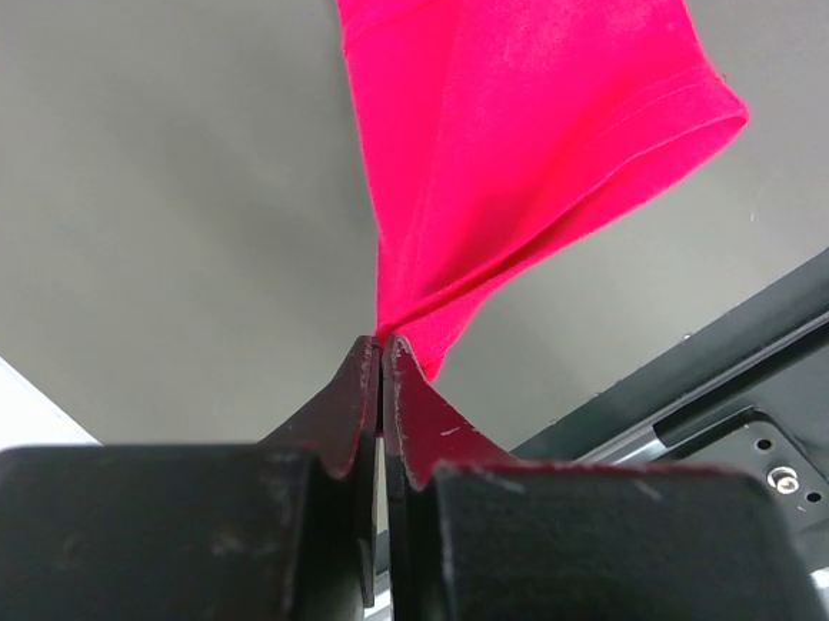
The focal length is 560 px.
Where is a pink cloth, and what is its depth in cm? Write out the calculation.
Location: (538, 89)
Opposite edges: (365, 158), (741, 102)
Size in pixels = sqrt((741 - 365)^2 + (158 - 102)^2) = 380 px
Real size: about 15.5 cm
Distance = focal length * real size / size in pixels = 560 * 15.5 / 380 = 22.8 cm
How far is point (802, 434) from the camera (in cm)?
27.9
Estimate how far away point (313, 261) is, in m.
0.30
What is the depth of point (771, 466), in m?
0.28
